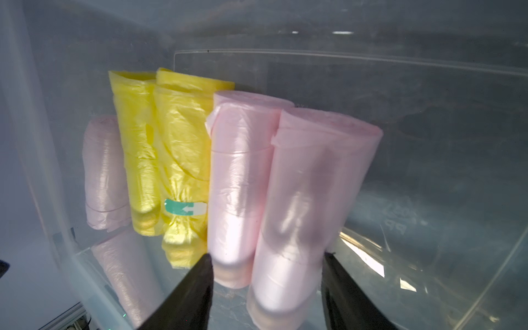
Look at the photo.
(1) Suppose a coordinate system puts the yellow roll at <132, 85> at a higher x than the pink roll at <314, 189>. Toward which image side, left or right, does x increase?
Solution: left
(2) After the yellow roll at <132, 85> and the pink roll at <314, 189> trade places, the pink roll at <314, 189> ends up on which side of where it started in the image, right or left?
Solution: left
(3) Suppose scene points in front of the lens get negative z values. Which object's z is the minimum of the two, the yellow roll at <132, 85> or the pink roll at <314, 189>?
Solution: the yellow roll
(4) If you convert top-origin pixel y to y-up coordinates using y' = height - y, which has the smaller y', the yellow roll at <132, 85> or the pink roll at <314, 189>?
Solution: the pink roll
